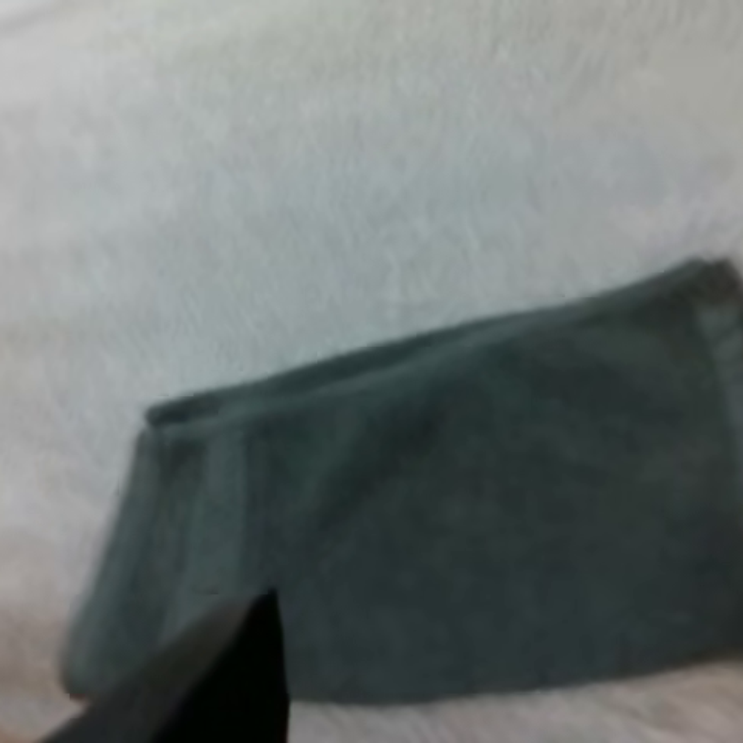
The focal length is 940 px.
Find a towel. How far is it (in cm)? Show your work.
Position in the image: (466, 496)
Edge pixels: (380, 345), (456, 698)
Size in the image = √((456 - 380)² + (698 - 345)²) = 361 px
Physical size ≈ 14.6 cm
Depth = focal length × physical size / size in the image = 940 × 14.6 / 361 = 38.0 cm
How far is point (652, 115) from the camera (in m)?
0.379
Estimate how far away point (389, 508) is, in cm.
37.9
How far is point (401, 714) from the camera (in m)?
0.356
